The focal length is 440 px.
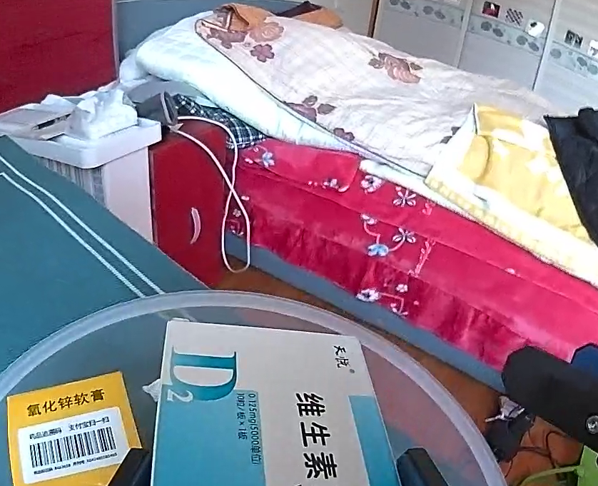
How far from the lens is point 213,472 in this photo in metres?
0.091

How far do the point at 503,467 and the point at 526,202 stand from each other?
0.686 meters

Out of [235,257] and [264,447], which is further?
[235,257]

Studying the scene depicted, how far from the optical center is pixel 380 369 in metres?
0.194

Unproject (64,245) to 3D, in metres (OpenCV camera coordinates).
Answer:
(-0.165, -0.005, 0.283)

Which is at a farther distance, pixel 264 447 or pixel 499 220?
pixel 499 220

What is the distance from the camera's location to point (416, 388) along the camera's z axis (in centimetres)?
18.5

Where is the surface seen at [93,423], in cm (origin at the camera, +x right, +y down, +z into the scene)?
(-6.5, 5.4, 11.8)

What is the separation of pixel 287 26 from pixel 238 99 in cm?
38.2

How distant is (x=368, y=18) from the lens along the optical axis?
352.4 centimetres

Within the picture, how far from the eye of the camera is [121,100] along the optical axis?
822 millimetres

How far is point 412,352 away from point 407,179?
502 mm

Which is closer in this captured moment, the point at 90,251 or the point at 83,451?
the point at 83,451

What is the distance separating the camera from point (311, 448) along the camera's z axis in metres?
0.102

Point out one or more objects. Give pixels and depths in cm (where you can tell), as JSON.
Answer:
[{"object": "clear round plastic basin", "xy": [460, 437]}, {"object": "yellow ointment box", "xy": [70, 437], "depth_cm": 11.3}]

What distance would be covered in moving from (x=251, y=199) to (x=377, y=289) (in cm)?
45.8

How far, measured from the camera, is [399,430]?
0.186 metres

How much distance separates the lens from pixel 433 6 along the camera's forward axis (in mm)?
3303
